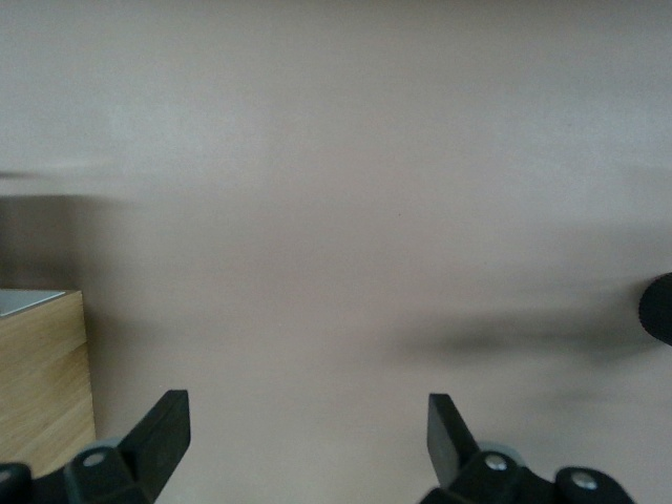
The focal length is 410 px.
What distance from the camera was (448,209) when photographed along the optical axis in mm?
525

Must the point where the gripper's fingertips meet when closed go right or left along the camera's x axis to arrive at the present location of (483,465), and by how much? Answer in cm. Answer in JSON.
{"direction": "right", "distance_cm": 4.8}

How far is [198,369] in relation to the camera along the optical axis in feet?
1.89

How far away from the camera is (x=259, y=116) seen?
0.52m

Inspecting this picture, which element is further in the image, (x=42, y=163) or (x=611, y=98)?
(x=42, y=163)

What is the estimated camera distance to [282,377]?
0.57 meters

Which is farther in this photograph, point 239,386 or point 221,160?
point 239,386

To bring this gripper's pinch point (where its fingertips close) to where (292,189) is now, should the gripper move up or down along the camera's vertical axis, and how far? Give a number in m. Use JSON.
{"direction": "up", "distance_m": 0.143}

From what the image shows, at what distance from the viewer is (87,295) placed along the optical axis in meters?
0.56

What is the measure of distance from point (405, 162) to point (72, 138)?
436 millimetres

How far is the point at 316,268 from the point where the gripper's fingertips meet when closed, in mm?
383

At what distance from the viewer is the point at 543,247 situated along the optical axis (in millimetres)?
529

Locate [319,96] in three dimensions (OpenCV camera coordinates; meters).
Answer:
(-0.024, -0.198, 0.508)

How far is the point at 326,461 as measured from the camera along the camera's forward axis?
0.59 meters

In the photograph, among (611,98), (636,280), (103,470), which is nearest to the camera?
(103,470)

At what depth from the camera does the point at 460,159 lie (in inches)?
20.26

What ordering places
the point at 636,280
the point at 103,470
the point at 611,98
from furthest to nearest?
1. the point at 636,280
2. the point at 611,98
3. the point at 103,470

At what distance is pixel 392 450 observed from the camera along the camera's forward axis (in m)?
0.58

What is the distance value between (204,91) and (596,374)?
645 mm

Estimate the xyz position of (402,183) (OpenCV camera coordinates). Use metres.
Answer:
(0.082, -0.091, 0.522)

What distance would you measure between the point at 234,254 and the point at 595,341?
1.649ft

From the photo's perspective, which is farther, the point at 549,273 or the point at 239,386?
the point at 239,386

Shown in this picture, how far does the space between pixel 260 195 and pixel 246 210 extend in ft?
0.09

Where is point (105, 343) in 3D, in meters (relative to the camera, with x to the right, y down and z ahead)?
(-0.332, 0.128, 0.574)

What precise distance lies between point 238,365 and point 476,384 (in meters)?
0.33

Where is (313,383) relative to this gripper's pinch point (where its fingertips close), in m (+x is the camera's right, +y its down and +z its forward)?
(-0.025, 0.124, 0.408)

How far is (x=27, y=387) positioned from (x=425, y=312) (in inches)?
19.41
